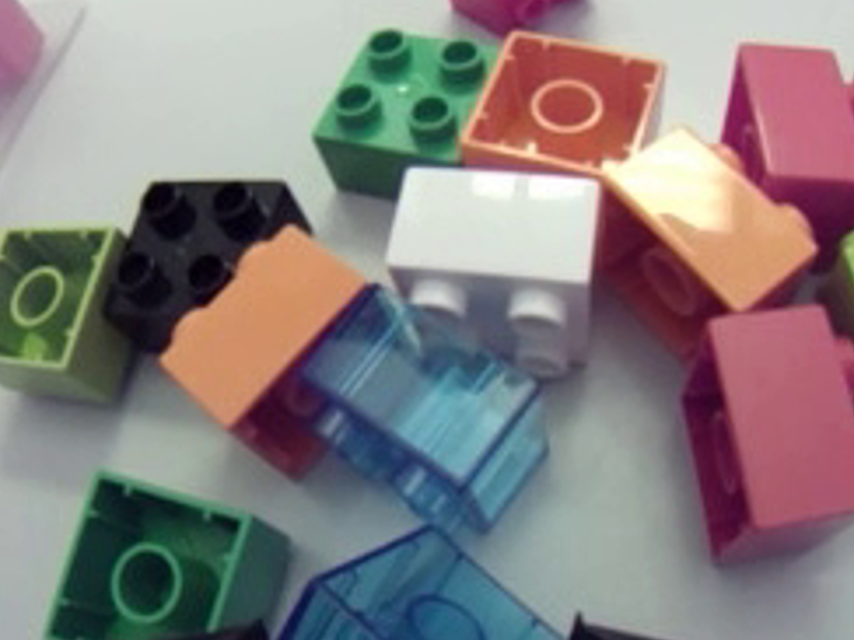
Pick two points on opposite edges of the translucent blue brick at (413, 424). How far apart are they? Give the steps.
True span ≈ 2.4 cm
Edge pixels: (375, 477), (469, 347)
Span in the image = sqrt((469 - 375)^2 + (477 - 347)^2) = 160 px
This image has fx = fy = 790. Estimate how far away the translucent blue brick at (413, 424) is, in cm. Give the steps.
Distance = focal length * true span / span in the image = 790 * 2.4 / 160 = 11.8 cm
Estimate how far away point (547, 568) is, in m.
0.133
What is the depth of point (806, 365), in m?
0.104
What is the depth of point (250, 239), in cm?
14.3
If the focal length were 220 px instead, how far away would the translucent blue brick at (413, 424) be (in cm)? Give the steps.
Distance = focal length * true span / span in the image = 220 * 2.4 / 160 = 3.3 cm
